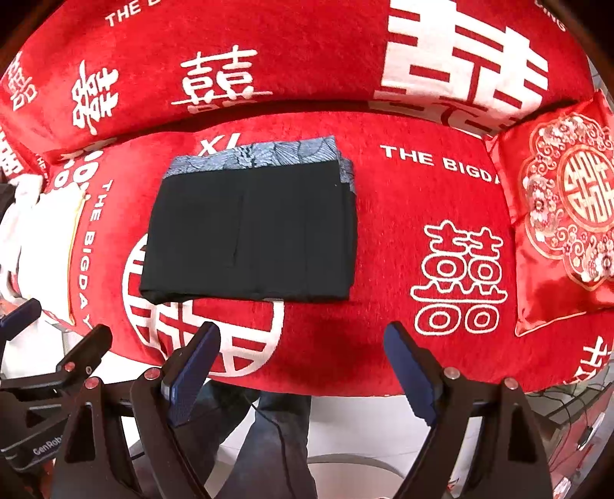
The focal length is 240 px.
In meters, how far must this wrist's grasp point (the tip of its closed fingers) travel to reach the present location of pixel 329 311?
0.17

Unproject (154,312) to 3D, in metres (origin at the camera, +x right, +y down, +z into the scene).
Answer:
(-0.255, 0.089, 0.346)

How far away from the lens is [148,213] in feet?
1.19

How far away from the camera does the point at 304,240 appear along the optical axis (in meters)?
0.24

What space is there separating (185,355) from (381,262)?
26.4cm

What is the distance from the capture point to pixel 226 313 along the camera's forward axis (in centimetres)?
30.5

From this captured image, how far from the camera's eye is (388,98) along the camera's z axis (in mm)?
319

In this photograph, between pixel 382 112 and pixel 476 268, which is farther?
pixel 382 112

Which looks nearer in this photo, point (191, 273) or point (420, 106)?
point (191, 273)

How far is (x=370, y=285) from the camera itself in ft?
0.96

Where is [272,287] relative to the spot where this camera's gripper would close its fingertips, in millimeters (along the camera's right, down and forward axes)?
(-31, -10, 111)

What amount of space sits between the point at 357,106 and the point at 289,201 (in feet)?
0.92

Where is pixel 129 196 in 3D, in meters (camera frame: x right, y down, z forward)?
(-0.344, -0.129, 0.367)

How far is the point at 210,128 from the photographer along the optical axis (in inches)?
15.88

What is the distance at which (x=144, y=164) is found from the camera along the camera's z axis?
0.39m

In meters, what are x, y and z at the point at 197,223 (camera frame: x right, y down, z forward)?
(-0.125, -0.045, 0.263)

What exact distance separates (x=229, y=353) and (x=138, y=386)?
260mm

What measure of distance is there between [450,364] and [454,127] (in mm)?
450

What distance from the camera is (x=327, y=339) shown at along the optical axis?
0.29 metres

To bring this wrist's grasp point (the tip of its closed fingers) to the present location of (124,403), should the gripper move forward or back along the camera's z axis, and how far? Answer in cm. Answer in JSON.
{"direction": "back", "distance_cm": 7.1}

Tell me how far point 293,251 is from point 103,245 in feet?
1.30

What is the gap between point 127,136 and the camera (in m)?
0.41

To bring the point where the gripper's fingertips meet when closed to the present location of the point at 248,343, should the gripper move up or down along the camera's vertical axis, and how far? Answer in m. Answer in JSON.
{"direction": "down", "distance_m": 0.074}

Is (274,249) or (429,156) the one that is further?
(429,156)

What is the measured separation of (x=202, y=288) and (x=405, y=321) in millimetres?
255
